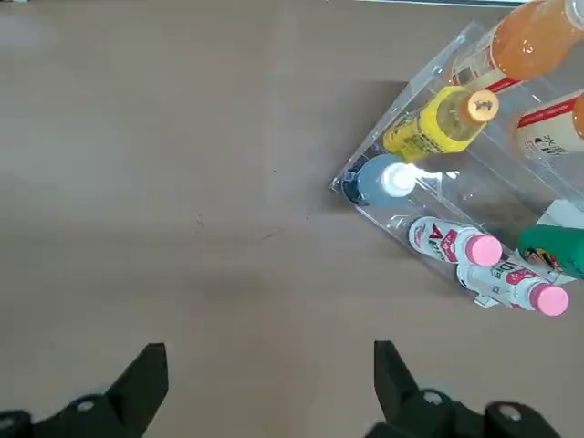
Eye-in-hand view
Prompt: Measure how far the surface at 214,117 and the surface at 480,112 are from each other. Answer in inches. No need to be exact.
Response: Just about 17 inches.

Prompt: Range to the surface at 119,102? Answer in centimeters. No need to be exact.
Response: The camera is 61 centimeters from the surface at 119,102.

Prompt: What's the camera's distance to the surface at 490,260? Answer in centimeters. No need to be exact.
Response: That's 44 centimeters.

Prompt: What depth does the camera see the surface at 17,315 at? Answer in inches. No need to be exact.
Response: I'd estimate 25 inches.

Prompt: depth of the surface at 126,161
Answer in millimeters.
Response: The camera is 615 millimeters from the surface at 126,161.

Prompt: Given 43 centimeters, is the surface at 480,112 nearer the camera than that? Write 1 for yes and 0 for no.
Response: 1

